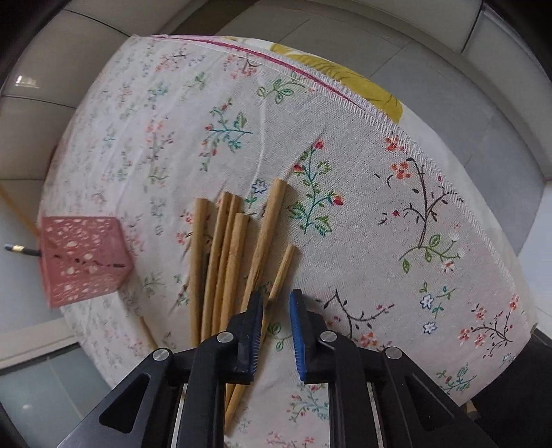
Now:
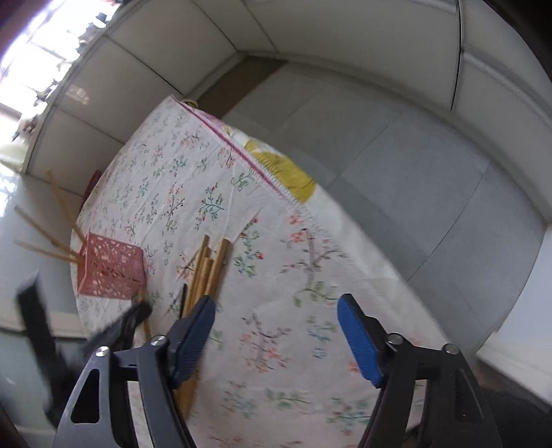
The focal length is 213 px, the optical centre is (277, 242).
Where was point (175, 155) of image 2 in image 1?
[150, 85]
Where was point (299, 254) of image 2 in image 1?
[407, 196]
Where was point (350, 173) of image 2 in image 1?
hidden
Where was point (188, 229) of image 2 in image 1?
[189, 173]
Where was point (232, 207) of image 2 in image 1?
[268, 128]
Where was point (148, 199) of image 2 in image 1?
[116, 150]
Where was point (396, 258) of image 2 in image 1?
hidden
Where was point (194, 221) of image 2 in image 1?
[198, 159]
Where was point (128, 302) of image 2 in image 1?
[115, 294]
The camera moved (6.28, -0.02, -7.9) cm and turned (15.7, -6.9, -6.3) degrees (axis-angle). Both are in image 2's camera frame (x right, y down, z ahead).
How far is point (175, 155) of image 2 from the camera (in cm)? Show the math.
Same point in image 1: (150, 85)
Lens distortion: too large to triangulate
Depth ≈ 30.4 cm
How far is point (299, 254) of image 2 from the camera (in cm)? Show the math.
Same point in image 1: (407, 196)
Lens distortion: too large to triangulate
Depth ≈ 16.8 cm
